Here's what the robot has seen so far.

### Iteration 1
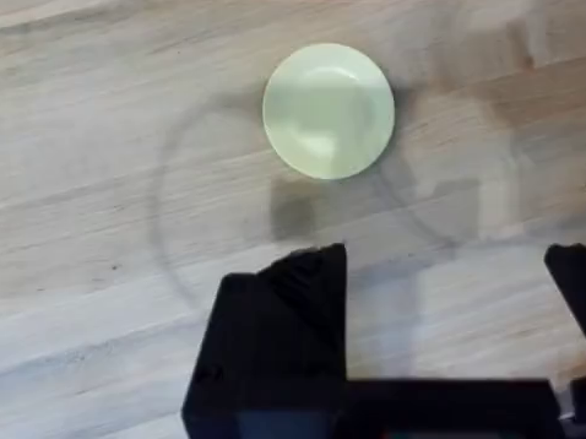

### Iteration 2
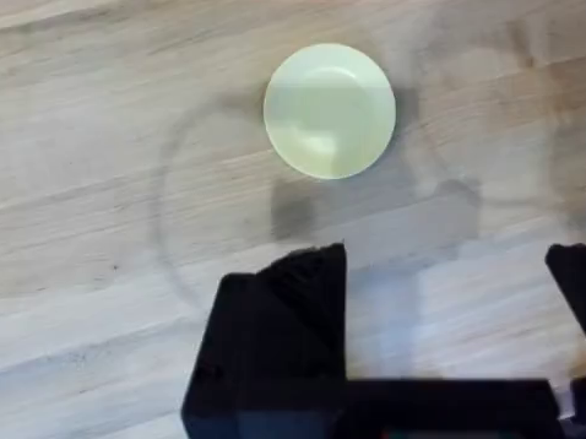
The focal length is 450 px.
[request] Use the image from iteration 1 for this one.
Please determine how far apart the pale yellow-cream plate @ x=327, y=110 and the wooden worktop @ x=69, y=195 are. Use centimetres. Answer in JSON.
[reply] {"estimate_cm": 23.7}
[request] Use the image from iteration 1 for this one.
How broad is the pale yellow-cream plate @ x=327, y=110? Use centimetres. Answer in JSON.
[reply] {"estimate_cm": 11.6}
